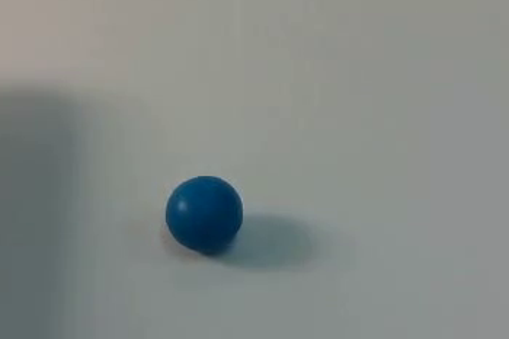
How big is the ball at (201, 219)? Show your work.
Actual span ≈ 4.4 cm
Opposite edges: (187, 247), (222, 178)
Span in pixels = √((222 − 187)² + (247 − 178)²) = 77 px
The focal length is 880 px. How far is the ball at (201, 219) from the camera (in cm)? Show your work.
Depth = focal length × actual span / span in pixels = 880 × 4.4 / 77 = 50.3 cm
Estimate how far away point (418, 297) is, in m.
0.499
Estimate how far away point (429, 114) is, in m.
0.605
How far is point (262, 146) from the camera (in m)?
0.581
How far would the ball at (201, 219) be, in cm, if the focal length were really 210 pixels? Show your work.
Depth = focal length × actual span / span in pixels = 210 × 4.4 / 77 = 12.0 cm
